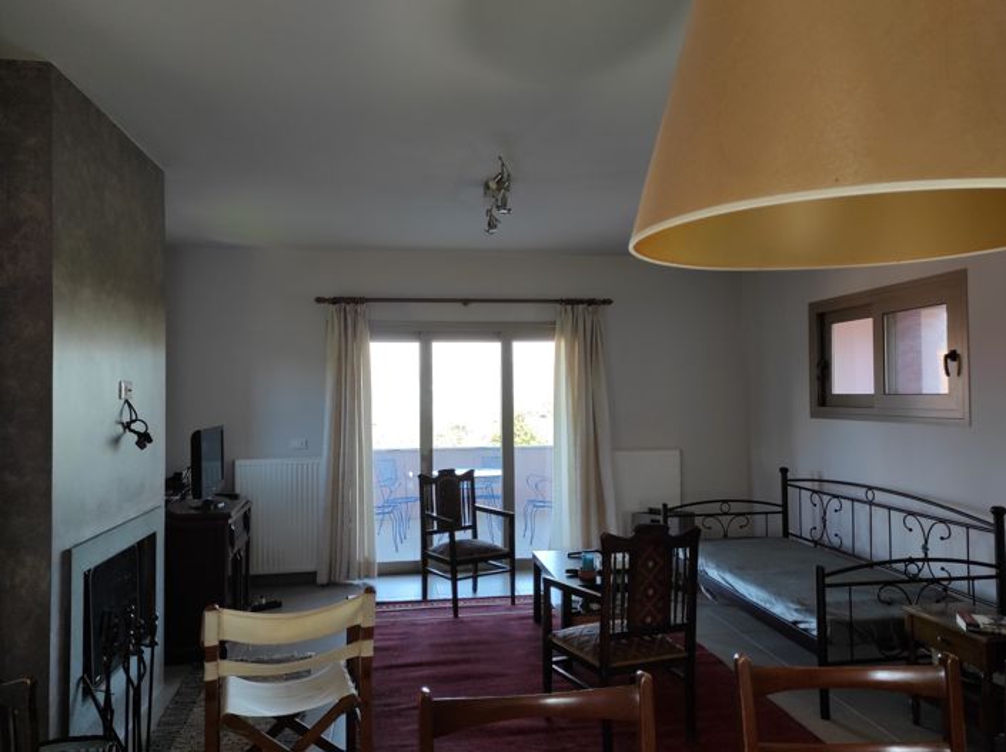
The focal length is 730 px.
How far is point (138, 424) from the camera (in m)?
3.318
